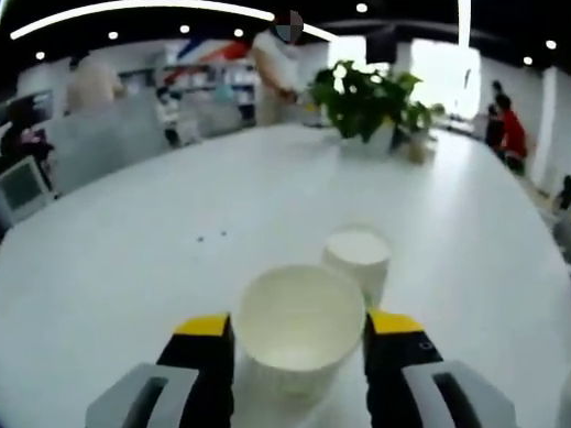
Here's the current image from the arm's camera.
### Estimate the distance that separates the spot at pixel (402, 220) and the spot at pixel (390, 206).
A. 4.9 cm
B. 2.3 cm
A

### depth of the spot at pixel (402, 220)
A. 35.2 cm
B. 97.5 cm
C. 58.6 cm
A

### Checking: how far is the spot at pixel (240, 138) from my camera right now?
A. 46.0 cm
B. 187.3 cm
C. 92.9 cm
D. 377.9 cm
C

